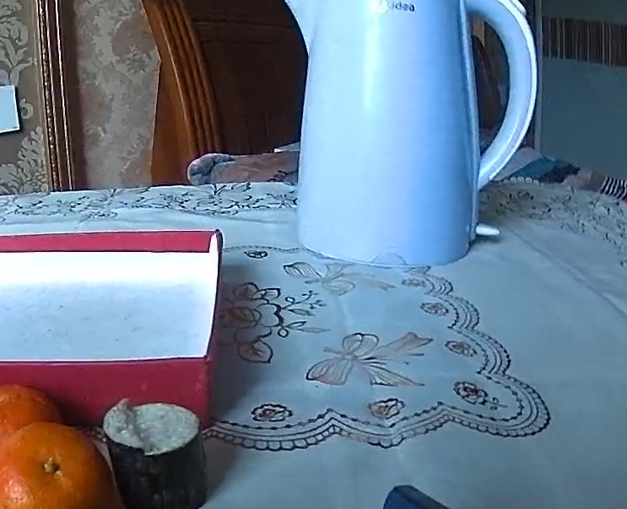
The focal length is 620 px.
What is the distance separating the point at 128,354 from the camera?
0.32m

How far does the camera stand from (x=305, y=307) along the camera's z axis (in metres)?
0.39

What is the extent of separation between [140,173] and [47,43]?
39.0 cm

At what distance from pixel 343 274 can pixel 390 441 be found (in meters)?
0.20

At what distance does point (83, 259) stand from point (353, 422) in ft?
0.79

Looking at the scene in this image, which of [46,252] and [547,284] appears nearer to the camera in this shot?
[46,252]

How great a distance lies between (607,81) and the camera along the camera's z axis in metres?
3.30

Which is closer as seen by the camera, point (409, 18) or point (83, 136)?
point (409, 18)

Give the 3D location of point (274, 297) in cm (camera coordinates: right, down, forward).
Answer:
(-2.5, 2.8, 40.8)

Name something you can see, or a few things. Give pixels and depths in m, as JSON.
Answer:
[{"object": "oranges", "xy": [48, 482], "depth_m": 0.173}]

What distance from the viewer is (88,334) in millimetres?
337

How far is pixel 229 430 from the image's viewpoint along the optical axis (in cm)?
25.9

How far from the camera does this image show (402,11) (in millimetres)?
448

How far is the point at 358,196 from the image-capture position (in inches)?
19.10

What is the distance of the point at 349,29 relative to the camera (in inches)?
18.31

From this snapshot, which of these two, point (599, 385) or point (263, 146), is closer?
point (599, 385)

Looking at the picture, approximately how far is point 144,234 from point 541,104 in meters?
3.62

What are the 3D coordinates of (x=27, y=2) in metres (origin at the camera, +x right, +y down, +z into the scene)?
(-0.515, -0.503, 1.048)
